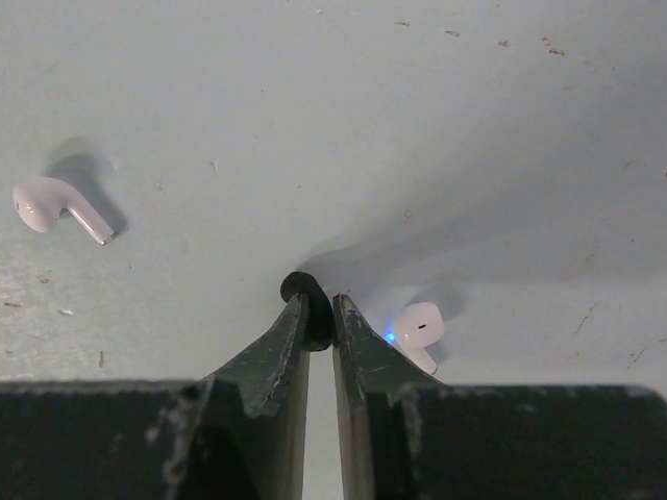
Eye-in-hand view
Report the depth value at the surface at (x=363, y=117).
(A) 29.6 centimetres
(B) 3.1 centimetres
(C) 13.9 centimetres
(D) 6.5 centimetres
C

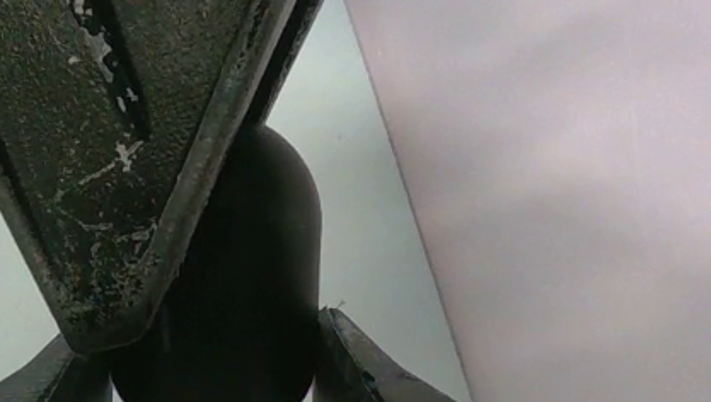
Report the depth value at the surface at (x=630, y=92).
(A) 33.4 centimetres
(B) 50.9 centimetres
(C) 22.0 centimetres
B

